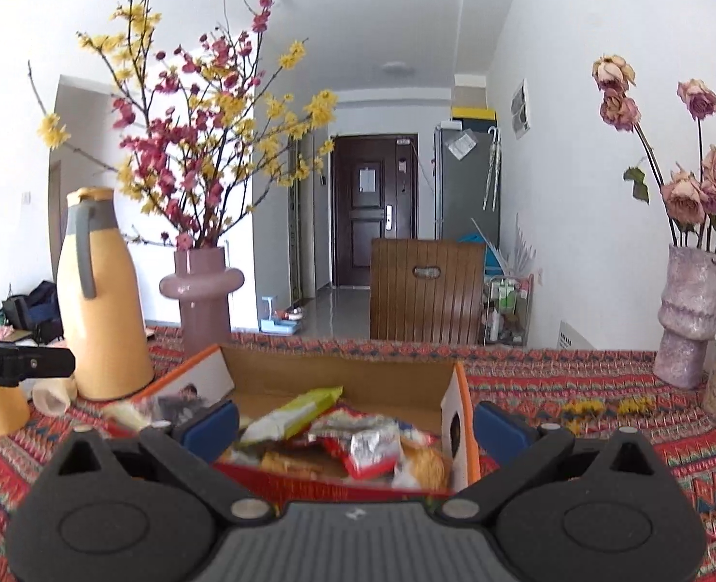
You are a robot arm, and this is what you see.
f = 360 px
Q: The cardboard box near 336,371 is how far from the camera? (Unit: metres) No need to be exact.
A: 0.4 m
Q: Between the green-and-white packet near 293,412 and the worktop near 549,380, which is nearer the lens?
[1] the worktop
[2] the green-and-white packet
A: [2]
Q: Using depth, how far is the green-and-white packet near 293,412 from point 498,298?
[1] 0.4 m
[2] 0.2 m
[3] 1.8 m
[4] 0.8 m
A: [3]
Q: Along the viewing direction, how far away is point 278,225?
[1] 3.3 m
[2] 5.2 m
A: [1]
